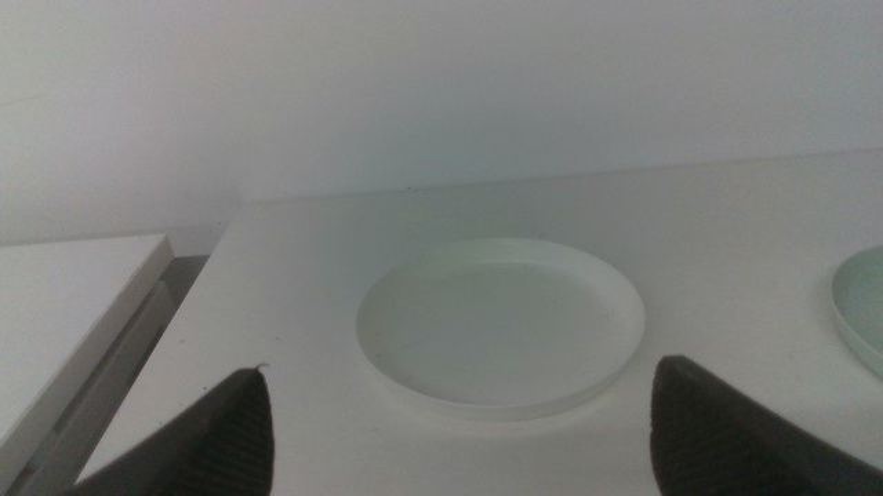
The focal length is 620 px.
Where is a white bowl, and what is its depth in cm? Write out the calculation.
Location: (500, 320)
Opposite edges: (360, 306), (641, 339)
Apparent span = √((641 − 360)² + (339 − 306)²) = 283 px
Real span ≈ 18.1 cm
Distance from the camera = focal length × real span / apparent span = 620 × 18.1 / 283 = 39.7 cm
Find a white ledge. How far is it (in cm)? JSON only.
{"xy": [69, 310], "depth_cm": 47.1}
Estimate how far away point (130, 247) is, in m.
0.558
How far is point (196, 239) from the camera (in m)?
0.656
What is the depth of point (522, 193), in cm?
60.0
